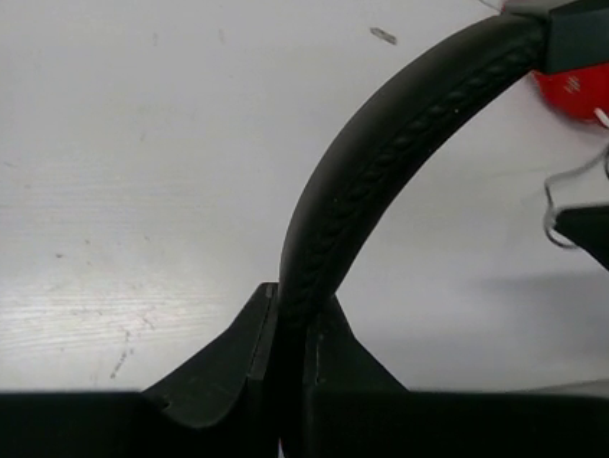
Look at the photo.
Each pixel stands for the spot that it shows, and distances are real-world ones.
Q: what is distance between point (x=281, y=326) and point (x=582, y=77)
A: Looks like 22.5 in.
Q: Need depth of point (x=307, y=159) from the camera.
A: Its depth is about 22.1 in.
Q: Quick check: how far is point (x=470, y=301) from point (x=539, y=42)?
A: Just about 19.3 in.
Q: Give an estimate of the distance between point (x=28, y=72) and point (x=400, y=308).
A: My estimate is 16.3 in.
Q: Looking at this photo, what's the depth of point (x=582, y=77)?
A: Close to 22.5 in.
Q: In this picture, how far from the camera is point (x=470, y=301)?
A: 22.0 in or so.
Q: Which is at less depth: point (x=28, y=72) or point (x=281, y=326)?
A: Point (x=281, y=326), I think.
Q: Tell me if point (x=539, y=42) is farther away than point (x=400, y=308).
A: no
